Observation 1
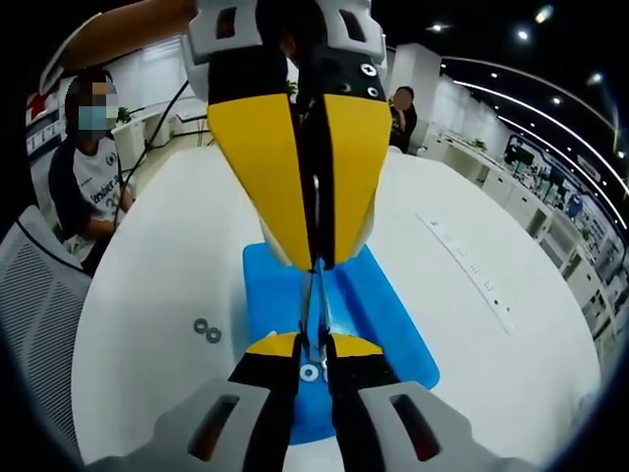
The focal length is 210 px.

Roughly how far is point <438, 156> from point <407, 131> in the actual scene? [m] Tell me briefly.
Best guess: 0.87 meters.
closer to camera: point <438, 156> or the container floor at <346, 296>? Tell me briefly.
The container floor at <346, 296> is the nearer one.
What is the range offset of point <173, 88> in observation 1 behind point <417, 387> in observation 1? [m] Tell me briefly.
Just about 2.32 meters.
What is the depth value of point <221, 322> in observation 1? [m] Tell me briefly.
0.18 meters or so.
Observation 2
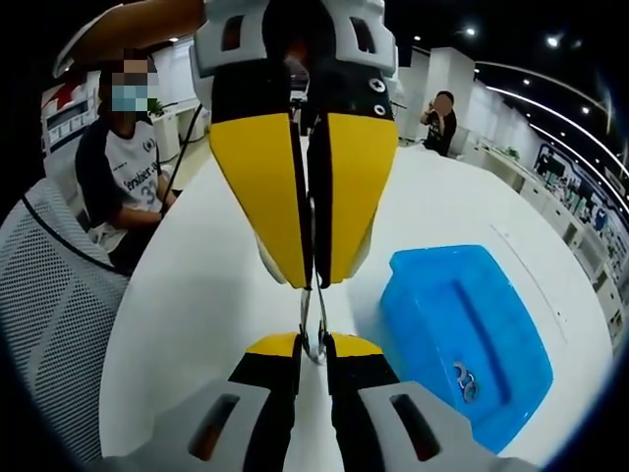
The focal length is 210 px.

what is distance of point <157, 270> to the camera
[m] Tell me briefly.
0.17 meters from the camera.
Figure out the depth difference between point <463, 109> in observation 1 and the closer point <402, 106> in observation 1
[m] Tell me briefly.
Looks like 1.79 meters.
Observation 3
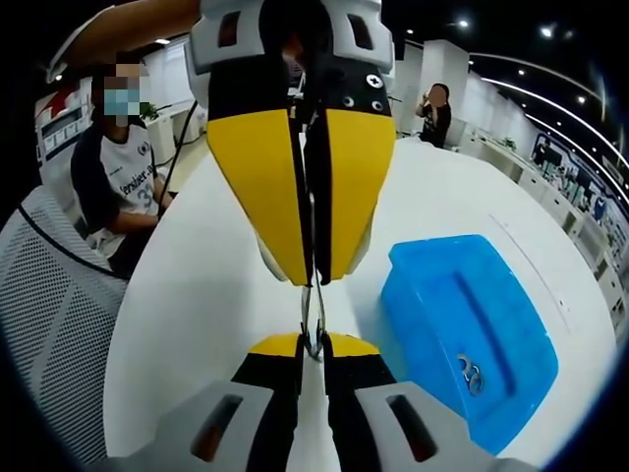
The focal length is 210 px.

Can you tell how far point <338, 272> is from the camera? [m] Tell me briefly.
I'd estimate 0.06 meters.
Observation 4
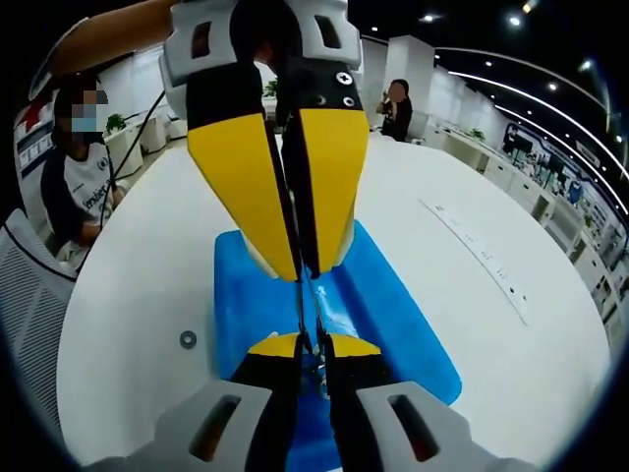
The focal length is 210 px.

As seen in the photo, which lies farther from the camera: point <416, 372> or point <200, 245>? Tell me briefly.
Point <200, 245>.
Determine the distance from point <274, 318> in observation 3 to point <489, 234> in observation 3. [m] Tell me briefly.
About 0.34 meters, straight-line.
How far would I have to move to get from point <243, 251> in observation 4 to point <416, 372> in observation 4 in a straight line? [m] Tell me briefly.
My estimate is 0.16 meters.
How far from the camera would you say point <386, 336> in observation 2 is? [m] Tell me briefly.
Depth: 0.15 meters.
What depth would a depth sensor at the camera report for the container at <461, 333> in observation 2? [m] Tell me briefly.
Estimated at 0.14 meters.
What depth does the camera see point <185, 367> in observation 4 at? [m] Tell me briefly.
It's 0.11 meters away.
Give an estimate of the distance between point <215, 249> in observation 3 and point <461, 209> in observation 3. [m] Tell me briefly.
About 0.38 meters, straight-line.
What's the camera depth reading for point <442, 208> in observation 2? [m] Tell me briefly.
Approximately 0.32 meters.
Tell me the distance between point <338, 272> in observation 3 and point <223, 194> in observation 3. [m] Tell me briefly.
I get 0.28 meters.
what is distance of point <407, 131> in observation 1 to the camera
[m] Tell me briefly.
Somewhere near 1.92 meters.
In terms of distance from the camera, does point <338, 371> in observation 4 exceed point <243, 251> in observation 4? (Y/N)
N
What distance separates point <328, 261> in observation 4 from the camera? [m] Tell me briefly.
Point <328, 261> in observation 4 sits about 0.06 meters away.
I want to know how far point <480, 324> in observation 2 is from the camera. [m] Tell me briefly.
About 0.15 meters.
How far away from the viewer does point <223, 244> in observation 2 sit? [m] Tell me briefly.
Close to 0.21 meters.
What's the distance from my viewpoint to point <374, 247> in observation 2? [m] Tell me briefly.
Point <374, 247> in observation 2 sits about 0.23 meters away.
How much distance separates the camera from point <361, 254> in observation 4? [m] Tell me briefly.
Approximately 0.17 meters.
